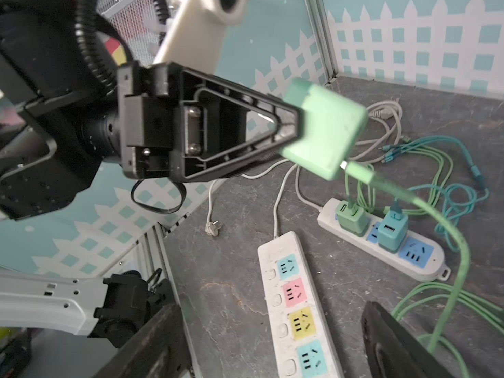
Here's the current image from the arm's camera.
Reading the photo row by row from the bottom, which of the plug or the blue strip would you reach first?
the blue strip

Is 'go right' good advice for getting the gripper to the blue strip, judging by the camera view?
yes

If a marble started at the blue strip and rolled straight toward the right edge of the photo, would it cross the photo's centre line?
no

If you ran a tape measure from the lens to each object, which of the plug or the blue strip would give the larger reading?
the blue strip

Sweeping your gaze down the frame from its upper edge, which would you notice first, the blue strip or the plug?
the plug

